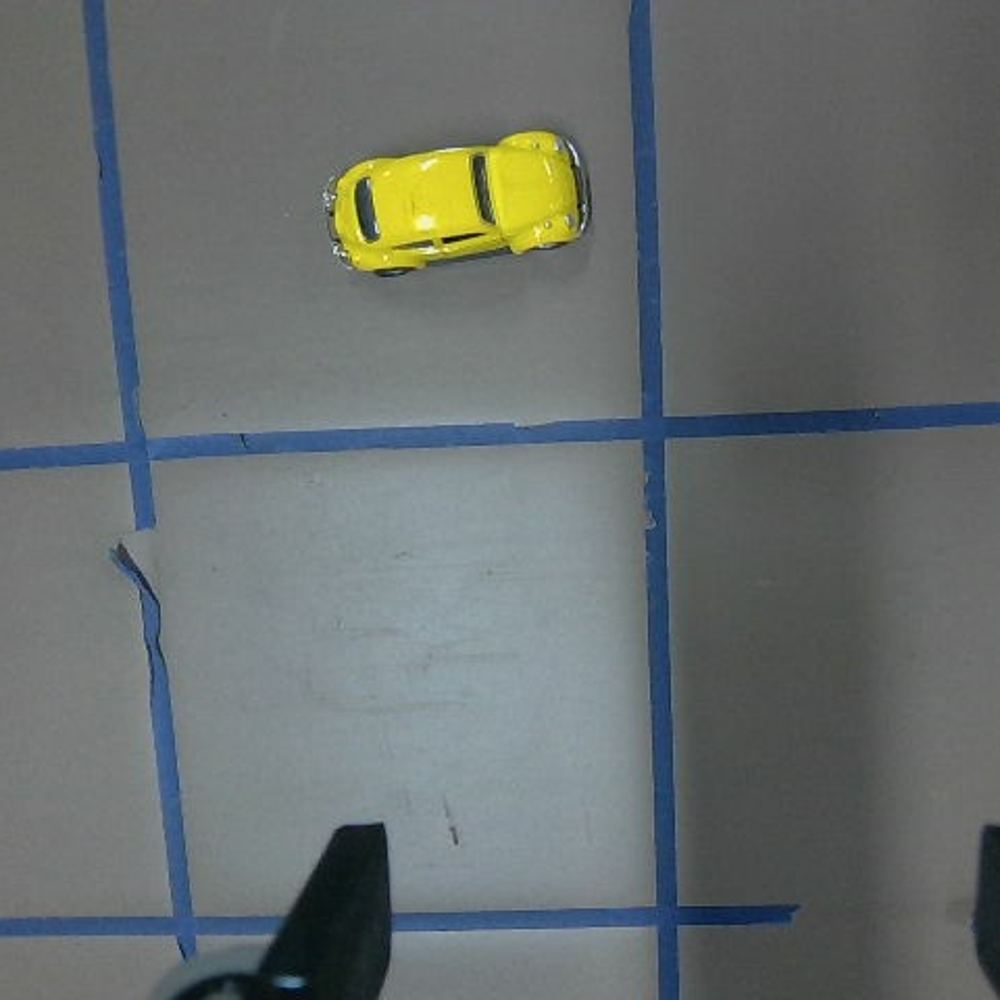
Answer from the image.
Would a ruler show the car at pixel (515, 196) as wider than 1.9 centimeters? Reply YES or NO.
YES

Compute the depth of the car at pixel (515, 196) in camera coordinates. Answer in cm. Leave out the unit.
40.1

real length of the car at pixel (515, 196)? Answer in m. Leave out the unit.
0.114

